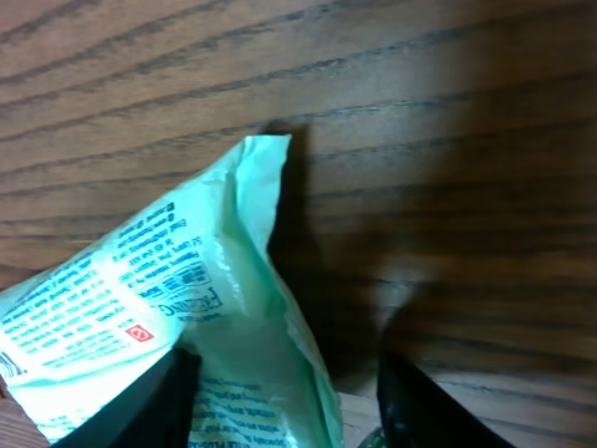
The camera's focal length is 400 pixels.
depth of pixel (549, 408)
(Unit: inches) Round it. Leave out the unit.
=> 4
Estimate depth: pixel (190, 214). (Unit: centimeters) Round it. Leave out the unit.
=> 8
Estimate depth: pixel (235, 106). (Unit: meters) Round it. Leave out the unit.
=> 0.08
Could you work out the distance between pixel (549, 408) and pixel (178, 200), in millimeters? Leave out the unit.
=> 92
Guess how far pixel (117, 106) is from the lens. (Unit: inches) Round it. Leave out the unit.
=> 4
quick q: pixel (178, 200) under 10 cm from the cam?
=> yes
